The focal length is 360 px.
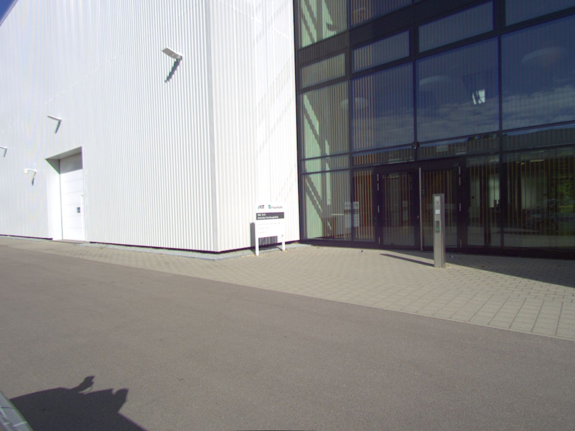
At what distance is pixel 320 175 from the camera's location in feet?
46.7

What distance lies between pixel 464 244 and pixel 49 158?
19.9m

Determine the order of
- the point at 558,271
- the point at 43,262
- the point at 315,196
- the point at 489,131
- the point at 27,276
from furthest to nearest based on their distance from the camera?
the point at 315,196
the point at 43,262
the point at 489,131
the point at 27,276
the point at 558,271

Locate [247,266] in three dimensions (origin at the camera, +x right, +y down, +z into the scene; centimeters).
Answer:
(-96, 118, 851)

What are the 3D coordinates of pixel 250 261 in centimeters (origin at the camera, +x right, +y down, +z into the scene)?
(-96, 116, 919)

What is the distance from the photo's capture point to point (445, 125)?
9.94 m

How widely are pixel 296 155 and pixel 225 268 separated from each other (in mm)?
5997

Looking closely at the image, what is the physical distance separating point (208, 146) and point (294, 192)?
151 inches

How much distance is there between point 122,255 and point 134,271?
12.3 feet

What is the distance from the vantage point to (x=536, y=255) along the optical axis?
28.5 ft

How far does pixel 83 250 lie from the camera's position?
13.5 metres

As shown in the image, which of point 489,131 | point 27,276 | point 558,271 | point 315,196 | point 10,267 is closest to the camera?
point 558,271

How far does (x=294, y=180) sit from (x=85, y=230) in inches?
395

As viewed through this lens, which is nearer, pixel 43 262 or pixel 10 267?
pixel 10 267

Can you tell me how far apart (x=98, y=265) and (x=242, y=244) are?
13.1 feet

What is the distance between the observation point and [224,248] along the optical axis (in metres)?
10.2

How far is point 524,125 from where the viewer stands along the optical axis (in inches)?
345

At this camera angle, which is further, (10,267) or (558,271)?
(10,267)

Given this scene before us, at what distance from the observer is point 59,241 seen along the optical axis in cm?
1889

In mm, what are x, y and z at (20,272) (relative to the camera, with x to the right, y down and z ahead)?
(-6896, 1426, 9035)

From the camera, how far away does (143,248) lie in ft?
42.5

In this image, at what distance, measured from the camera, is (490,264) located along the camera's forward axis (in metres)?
7.67

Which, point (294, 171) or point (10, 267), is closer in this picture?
point (10, 267)
